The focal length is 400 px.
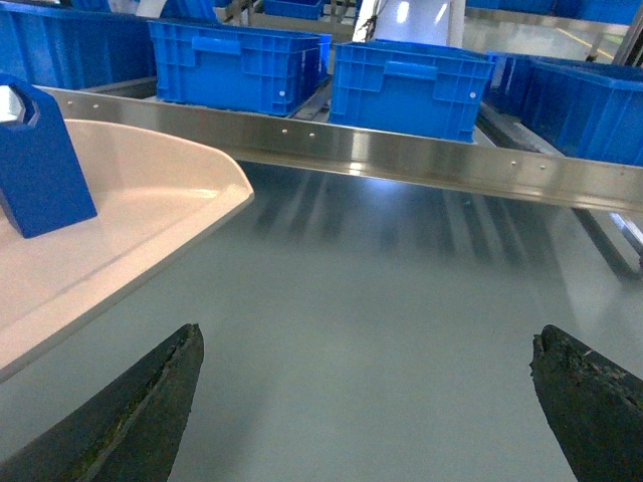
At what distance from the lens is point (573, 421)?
0.268 ft

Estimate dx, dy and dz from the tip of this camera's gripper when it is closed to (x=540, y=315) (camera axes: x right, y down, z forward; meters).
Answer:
(0.502, 0.133, 0.860)

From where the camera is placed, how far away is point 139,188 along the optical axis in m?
0.30

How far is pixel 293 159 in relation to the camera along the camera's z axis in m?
0.86

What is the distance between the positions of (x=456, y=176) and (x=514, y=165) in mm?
116

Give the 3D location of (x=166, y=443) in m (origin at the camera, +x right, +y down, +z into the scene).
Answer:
(-0.033, 0.040, 0.083)

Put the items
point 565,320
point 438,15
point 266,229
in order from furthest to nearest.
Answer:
point 438,15 → point 266,229 → point 565,320

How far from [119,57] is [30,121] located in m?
0.90

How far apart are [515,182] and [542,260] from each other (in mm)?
408

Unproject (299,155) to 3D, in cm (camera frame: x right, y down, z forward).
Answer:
(-5.8, -20.4, 85.5)

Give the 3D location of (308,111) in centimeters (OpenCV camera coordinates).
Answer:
(-4.1, -31.2, 90.0)

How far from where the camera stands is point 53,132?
24.7cm

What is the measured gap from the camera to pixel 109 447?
63 millimetres

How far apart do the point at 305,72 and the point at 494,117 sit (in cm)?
53.3

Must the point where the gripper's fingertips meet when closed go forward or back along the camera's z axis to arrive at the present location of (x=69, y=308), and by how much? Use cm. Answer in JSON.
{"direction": "forward", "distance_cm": 8.3}

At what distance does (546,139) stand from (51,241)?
1076 millimetres

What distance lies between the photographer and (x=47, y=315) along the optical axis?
178 mm

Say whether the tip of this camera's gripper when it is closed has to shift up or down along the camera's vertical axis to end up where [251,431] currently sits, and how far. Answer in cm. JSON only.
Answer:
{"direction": "down", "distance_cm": 28.9}

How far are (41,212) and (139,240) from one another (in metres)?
0.06

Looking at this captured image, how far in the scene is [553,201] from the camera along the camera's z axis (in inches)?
32.72

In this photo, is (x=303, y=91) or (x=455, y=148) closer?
(x=455, y=148)

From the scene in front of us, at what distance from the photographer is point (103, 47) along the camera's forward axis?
3.011ft

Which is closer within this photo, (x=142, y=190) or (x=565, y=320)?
(x=142, y=190)

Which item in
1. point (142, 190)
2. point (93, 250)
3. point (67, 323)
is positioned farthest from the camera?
point (142, 190)

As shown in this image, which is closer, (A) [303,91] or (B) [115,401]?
(B) [115,401]

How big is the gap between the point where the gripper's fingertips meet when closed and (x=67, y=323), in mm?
146

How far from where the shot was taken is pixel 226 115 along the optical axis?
2.716ft
